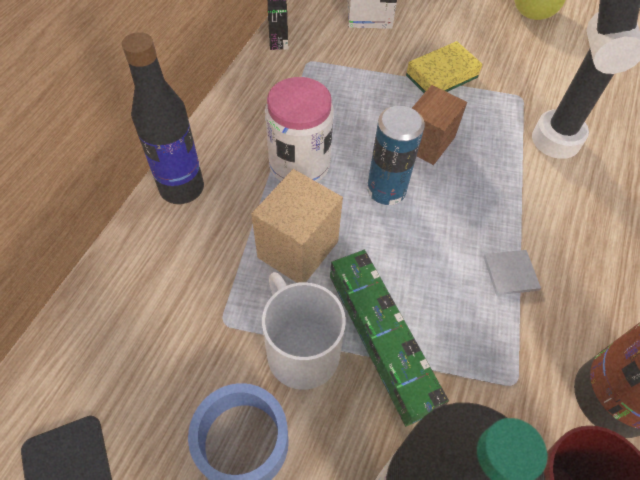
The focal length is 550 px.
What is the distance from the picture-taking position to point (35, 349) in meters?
0.61

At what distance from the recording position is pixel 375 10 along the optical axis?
885 millimetres

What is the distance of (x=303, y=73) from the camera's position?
0.85 meters

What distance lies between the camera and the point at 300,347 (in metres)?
0.61

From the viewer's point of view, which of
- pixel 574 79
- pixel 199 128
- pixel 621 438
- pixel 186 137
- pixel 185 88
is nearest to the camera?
pixel 621 438

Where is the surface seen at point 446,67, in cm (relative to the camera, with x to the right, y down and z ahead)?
(19.1, -26.0, 82.5)

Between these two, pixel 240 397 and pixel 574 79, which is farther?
pixel 574 79

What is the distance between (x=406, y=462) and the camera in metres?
0.33

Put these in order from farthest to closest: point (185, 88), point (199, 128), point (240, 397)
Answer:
point (185, 88), point (199, 128), point (240, 397)

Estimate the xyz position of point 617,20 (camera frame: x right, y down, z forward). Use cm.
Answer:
(32.6, -24.0, 59.9)

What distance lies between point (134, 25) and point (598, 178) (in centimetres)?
77.5

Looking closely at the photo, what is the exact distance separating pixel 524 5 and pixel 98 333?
32.16 inches

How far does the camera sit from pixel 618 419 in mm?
545

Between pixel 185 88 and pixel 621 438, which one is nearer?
pixel 621 438

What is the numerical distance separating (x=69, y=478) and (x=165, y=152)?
1.156 feet

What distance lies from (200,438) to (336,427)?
0.14 metres

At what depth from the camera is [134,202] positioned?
0.71m

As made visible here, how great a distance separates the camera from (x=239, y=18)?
127.8 centimetres

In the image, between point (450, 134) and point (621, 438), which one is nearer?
point (621, 438)

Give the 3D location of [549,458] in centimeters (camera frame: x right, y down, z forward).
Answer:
(19.4, 18.5, 46.3)

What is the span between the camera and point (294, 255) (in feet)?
1.98

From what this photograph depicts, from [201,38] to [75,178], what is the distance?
422 millimetres

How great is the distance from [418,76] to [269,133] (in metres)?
0.28
